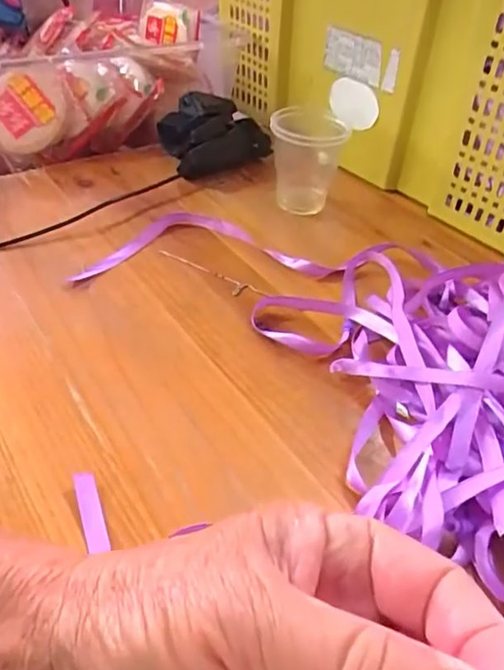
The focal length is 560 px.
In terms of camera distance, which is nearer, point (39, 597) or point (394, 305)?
point (39, 597)

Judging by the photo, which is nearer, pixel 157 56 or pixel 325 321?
pixel 325 321

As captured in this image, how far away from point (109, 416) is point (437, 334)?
210 mm

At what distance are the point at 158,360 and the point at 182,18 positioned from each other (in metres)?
0.50

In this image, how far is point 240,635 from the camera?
0.13 meters

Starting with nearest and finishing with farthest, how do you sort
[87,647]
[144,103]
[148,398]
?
[87,647], [148,398], [144,103]

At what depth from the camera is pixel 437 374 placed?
32.2cm

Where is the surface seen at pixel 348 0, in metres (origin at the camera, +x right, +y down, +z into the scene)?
(0.098, -0.339, 0.562)

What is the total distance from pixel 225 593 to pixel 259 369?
0.729ft

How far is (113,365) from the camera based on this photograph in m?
0.34

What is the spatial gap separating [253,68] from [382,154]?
208 millimetres

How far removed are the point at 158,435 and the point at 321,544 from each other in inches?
6.57

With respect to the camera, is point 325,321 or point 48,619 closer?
point 48,619

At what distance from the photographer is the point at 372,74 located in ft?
1.70

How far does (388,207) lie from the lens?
21.13 inches

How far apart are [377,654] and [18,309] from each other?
0.34m

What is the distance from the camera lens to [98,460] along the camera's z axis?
296mm

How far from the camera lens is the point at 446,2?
0.44 meters

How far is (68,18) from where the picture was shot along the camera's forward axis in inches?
27.54

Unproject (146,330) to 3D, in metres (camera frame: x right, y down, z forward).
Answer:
(-0.070, -0.003, 0.371)

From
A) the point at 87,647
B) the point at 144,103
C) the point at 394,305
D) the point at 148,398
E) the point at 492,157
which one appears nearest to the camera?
the point at 87,647

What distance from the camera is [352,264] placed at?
445mm

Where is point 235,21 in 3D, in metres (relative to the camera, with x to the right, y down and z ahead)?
(-0.019, -0.363, 0.641)
